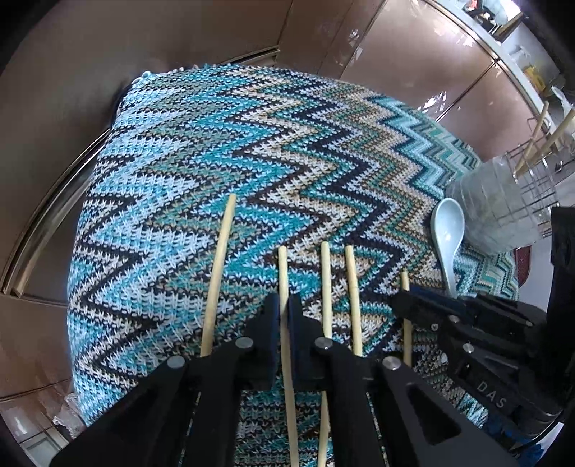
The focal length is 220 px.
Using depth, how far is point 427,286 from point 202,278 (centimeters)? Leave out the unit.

17.0

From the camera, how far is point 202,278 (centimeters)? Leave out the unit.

11.5

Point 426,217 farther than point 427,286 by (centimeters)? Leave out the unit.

2.4

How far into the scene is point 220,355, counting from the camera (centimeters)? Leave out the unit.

6.9

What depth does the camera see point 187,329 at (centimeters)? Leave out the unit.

10.5

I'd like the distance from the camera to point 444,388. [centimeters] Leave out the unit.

12.9

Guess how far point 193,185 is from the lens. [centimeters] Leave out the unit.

13.0

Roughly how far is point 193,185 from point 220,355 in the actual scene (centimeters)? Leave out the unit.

10.4

